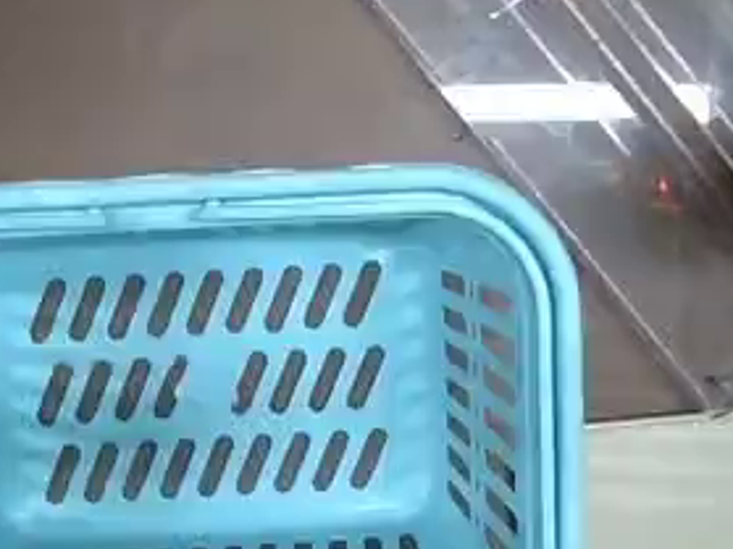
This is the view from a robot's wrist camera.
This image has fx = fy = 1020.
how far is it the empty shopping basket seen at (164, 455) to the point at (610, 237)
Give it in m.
roughly 0.278 meters
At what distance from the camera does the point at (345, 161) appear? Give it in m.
Its depth is about 0.562 meters.
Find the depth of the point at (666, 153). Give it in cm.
The point at (666, 153) sits about 57.1 centimeters away.
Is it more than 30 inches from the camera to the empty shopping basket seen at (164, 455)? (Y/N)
N
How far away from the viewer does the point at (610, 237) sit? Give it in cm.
Its depth is about 57.4 centimeters.
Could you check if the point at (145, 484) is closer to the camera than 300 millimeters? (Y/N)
N
